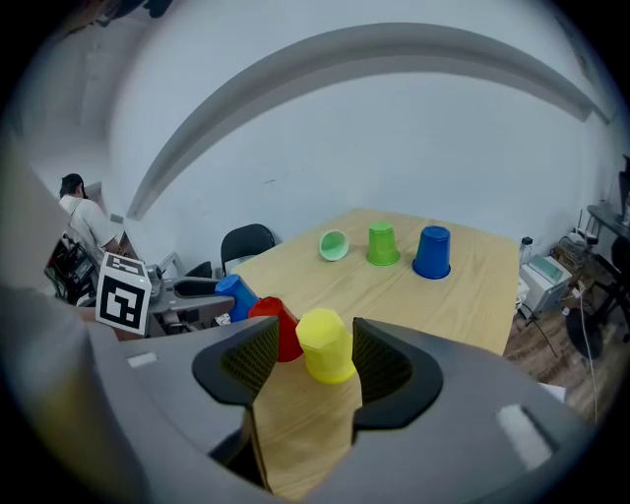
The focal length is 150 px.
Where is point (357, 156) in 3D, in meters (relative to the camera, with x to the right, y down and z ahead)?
(0.180, -0.389, 0.573)

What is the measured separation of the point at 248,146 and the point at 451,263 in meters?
0.925

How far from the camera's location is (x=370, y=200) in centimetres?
64.7

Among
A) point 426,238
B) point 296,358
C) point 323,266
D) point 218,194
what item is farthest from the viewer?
point 218,194

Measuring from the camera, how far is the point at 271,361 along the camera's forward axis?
0.264 ft

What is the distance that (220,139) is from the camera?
0.652m

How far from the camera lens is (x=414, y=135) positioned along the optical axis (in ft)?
1.539

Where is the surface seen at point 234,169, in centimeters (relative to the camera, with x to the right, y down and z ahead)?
(-45.8, -43.0, 72.5)

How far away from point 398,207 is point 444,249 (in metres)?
0.502

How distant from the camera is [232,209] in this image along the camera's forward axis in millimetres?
847

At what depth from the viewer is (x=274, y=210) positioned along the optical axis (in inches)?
30.97

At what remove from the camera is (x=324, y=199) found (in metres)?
0.696

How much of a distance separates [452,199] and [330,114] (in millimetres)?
675

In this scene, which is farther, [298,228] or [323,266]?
[298,228]

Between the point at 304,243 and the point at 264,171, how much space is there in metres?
0.484

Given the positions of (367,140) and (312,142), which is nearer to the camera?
(367,140)

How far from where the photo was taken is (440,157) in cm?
47.6

